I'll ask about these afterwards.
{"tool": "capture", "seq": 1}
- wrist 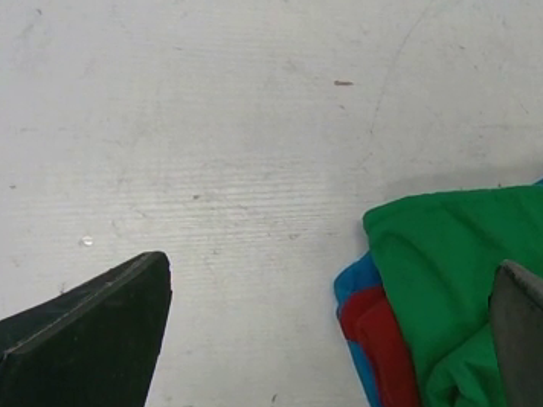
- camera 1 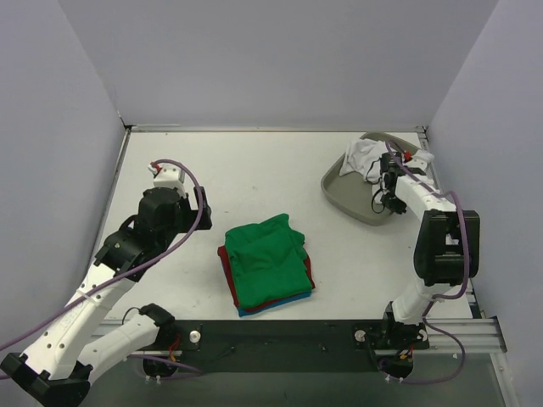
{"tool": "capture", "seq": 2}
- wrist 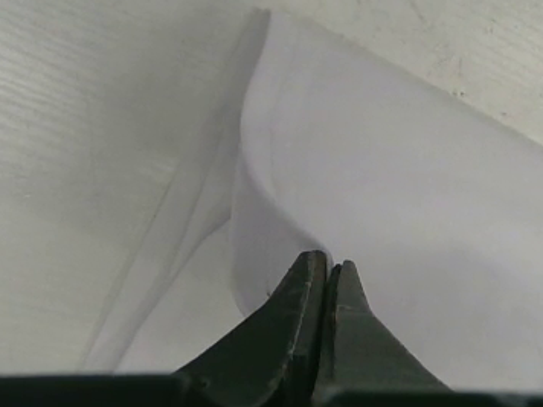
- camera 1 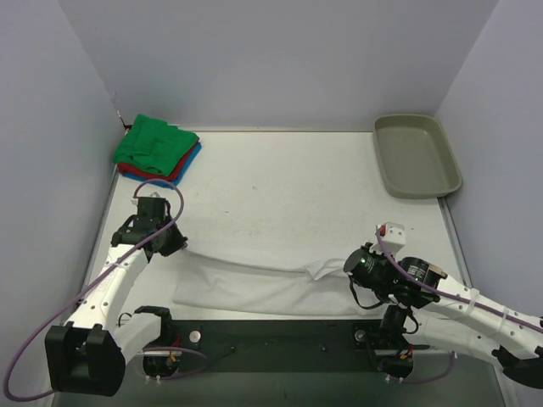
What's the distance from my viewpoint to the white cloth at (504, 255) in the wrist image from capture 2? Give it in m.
0.263m
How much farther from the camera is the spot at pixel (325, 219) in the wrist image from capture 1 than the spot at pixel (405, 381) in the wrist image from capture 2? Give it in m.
0.315m
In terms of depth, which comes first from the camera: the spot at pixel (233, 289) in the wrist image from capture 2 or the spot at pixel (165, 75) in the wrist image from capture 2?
the spot at pixel (165, 75) in the wrist image from capture 2
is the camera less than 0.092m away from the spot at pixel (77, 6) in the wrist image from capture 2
nope
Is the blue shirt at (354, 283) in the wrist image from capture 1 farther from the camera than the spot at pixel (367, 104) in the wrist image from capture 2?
yep
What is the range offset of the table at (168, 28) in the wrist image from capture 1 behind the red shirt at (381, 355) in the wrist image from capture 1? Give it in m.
0.079m
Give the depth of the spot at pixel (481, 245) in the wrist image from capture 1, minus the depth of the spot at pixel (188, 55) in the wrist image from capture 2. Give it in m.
0.117m
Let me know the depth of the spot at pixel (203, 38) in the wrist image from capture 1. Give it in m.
0.404m
